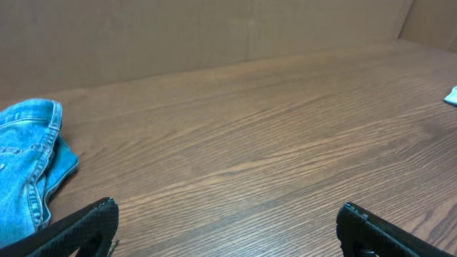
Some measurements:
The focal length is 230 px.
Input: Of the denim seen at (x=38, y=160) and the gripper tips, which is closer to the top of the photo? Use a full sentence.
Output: The denim seen at (x=38, y=160) is nearer the top of the photo than the gripper tips.
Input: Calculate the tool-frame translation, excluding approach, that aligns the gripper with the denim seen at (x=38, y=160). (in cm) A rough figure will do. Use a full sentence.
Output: Move the gripper 23 centimetres to the left and 9 centimetres down.
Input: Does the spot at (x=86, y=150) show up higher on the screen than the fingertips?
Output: Yes.
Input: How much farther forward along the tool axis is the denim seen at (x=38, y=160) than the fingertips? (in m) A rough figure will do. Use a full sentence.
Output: The axial distance from the jaws to the denim seen at (x=38, y=160) is 0.16 metres.
